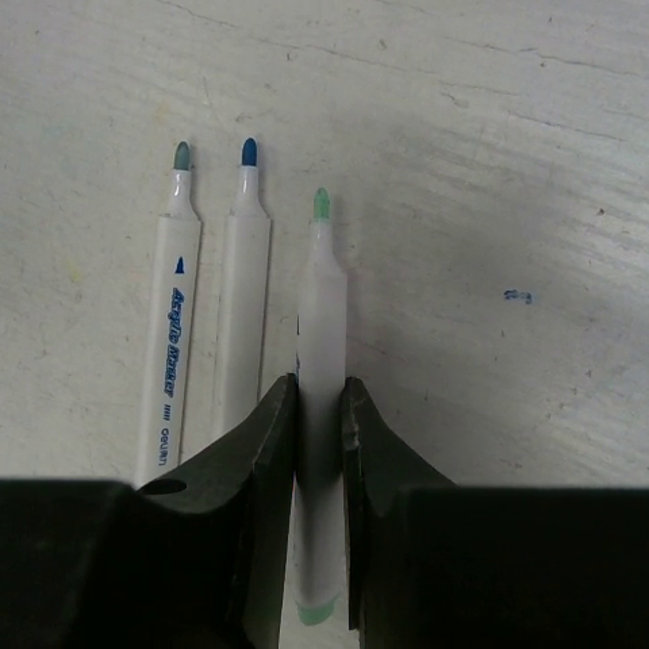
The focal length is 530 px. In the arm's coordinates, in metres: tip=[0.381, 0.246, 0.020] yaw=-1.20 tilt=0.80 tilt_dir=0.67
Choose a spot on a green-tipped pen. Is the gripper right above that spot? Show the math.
Green-tipped pen: at (321, 285)
Spot straight below the gripper: (325, 388)
Gap right in the image ≈ 0.004 m
Gap up in the image ≈ 0.030 m
Image right, in the arm's axes = (cos(yaw), sin(yaw)) = (cos(-1.20), sin(-1.20)) = (0.362, -0.932)
Image up, in the arm's axes = (-sin(yaw), cos(yaw)) = (0.932, 0.362)
Move = gap right × image right + gap up × image up = 0.004 × (0.362, -0.932) + 0.030 × (0.932, 0.362) = (0.029, 0.007) m
Goal = tip + move = (0.381, 0.246) + (0.029, 0.007) = (0.410, 0.253) m
Distance to move = √(0.029² + 0.007²) = 0.030 m
Lined up (within 0.02 m)? 0.030 ≥ 0.02, so no
